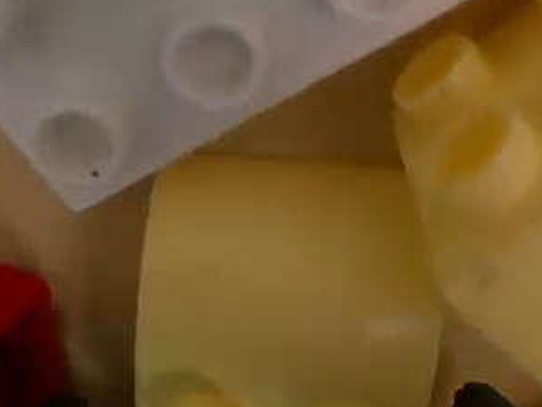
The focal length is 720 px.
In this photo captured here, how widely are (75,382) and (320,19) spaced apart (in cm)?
6.9

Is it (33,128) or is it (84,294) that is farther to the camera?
(84,294)

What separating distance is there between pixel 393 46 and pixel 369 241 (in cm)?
2.2

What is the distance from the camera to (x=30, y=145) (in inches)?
2.95

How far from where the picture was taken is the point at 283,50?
69 mm

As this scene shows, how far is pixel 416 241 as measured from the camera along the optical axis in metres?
0.078

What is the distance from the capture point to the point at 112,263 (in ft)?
0.313

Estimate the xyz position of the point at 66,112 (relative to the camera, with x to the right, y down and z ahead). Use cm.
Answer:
(-2.1, -0.9, 7.1)

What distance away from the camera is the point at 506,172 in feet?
0.178

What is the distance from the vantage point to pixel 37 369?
0.309ft

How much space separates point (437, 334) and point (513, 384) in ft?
0.117

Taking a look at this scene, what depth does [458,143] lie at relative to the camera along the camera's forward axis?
60 mm

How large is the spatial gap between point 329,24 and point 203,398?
0.135 feet

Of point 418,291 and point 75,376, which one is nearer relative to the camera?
point 418,291

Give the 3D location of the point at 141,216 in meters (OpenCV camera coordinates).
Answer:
(-0.017, 0.002, 0.091)

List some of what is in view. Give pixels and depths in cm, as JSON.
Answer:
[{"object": "pale yellow curved block", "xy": [285, 292], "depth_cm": 7.5}]

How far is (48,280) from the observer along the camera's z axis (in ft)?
0.320
